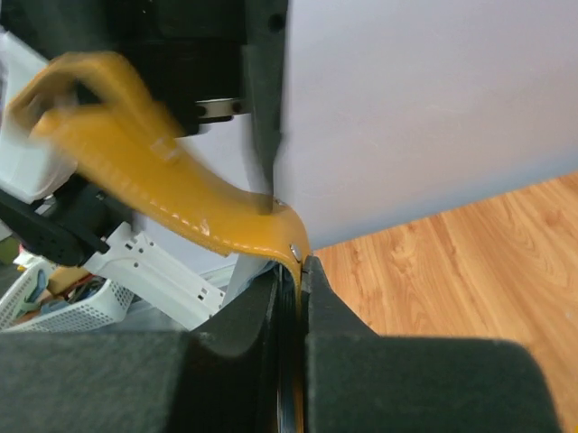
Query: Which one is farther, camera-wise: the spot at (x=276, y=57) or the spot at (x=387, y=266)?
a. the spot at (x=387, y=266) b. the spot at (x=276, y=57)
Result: a
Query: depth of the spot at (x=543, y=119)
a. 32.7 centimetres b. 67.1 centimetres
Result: b
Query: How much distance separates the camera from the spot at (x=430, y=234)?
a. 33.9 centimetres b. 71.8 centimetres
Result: b
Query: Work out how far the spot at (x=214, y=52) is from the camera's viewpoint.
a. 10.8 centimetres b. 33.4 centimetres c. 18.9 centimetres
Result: c
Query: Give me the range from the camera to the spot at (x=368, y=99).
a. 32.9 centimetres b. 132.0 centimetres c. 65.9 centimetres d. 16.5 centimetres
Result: c
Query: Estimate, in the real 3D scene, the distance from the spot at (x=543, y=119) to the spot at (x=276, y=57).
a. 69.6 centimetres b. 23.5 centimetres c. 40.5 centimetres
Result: a
